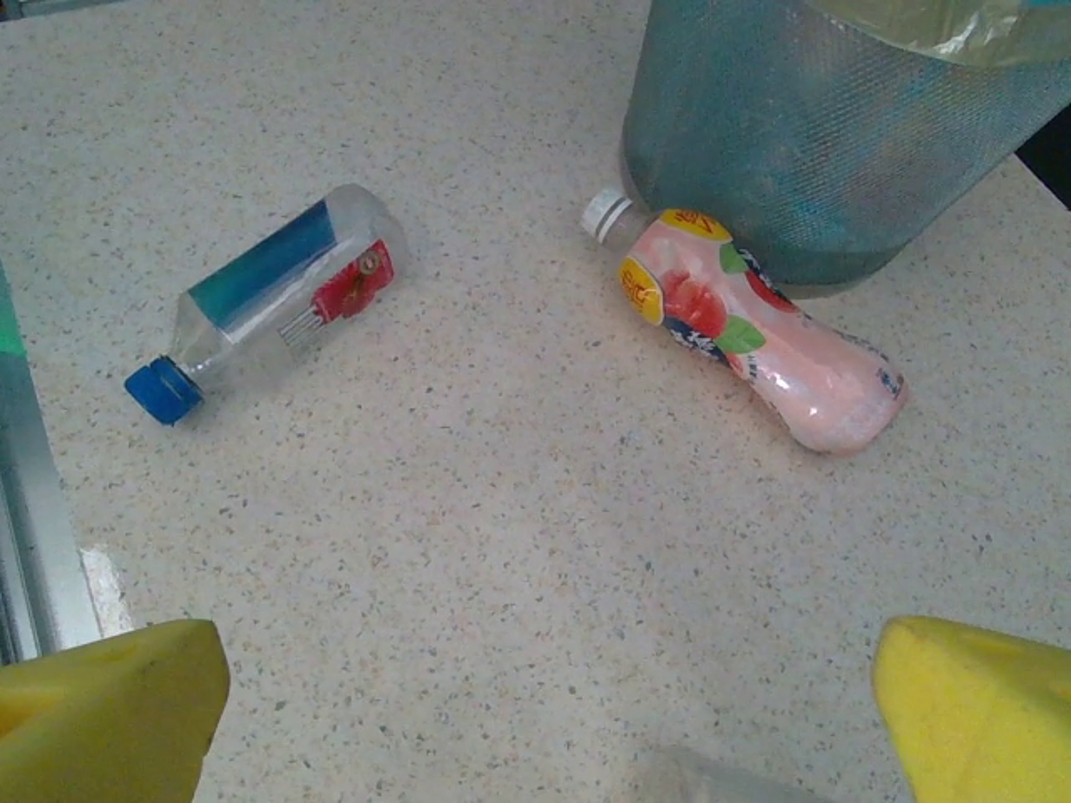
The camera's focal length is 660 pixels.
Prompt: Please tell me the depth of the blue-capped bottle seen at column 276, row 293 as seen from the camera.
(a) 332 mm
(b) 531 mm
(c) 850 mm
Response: a

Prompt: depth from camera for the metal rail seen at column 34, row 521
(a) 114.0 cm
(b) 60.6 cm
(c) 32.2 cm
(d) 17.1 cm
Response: c

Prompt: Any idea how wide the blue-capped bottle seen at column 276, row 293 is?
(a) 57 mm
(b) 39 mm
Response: a

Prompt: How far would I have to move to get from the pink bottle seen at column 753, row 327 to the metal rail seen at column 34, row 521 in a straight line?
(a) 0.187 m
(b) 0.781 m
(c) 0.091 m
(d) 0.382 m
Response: d

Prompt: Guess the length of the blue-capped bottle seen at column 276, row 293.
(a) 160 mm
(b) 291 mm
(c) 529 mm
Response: a

